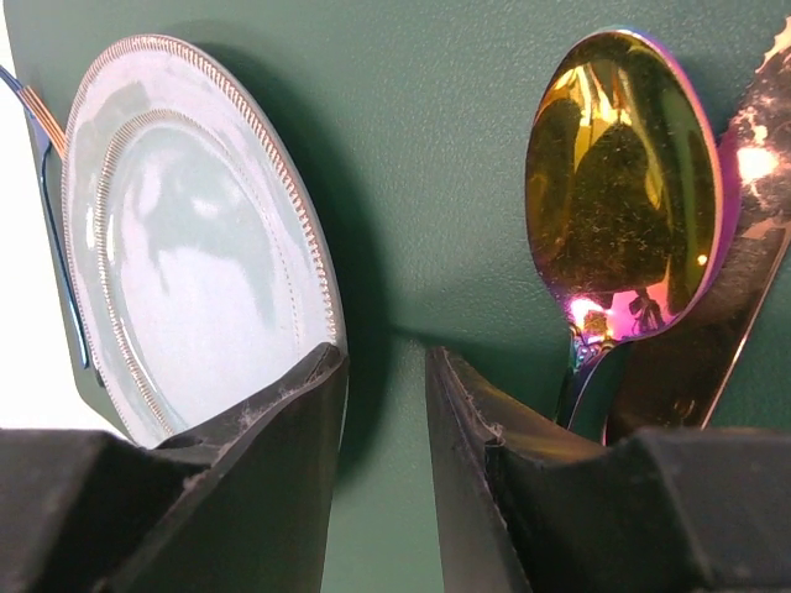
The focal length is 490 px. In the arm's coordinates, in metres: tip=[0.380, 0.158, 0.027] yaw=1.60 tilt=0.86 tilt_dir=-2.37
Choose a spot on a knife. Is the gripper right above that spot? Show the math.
Knife: pixel (676, 373)
Going straight down, the gripper lands at: (413, 339)
Gap right in the image ≈ 0.076 m
Gap up in the image ≈ 0.012 m, after correcting for the viewing angle (in raw pixels, the point is below the landing spot)
Image right, in the arm's axes = (cos(yaw), sin(yaw)) = (cos(1.60), sin(1.60)) = (-0.029, 1.000)
Image up, in the arm's axes = (-sin(yaw), cos(yaw)) = (-1.000, -0.029)
Move = gap right × image right + gap up × image up = 0.076 × (-0.029, 1.000) + 0.012 × (-1.000, -0.029) = (-0.014, 0.076) m
Goal = tip + move = (0.380, 0.158) + (-0.014, 0.076) = (0.366, 0.234) m
Distance to move = √((-0.014)² + 0.076²) = 0.077 m
Lined up (within 0.02 m)? 0.077 ≥ 0.02, so no
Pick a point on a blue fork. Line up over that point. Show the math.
Blue fork: pixel (40, 135)
Going straight down, the gripper lands at: (413, 339)
Gap right in the image ≈ -0.308 m
Gap up in the image ≈ 0.071 m
Image right, in the arm's axes = (cos(yaw), sin(yaw)) = (cos(1.60), sin(1.60)) = (-0.029, 1.000)
Image up, in the arm's axes = (-sin(yaw), cos(yaw)) = (-1.000, -0.029)
Move = gap right × image right + gap up × image up = -0.308 × (-0.029, 1.000) + 0.071 × (-1.000, -0.029) = (-0.062, -0.310) m
Goal = tip + move = (0.380, 0.158) + (-0.062, -0.310) = (0.318, -0.152) m
Distance to move = √((-0.062)² + (-0.310)²) = 0.316 m
Lined up already (within 0.02 m)? 0.316 ≥ 0.02, so no
